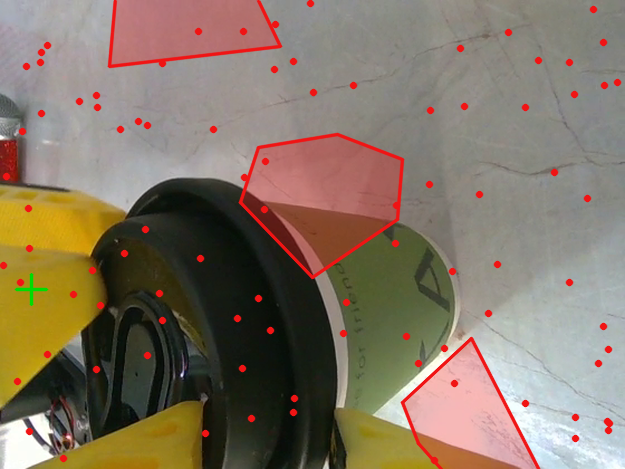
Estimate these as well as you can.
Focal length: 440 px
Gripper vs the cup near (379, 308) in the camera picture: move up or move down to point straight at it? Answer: Up.
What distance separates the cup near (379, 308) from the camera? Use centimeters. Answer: 11.6 centimeters.
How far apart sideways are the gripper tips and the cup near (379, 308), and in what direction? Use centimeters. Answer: 2.9 centimeters right.
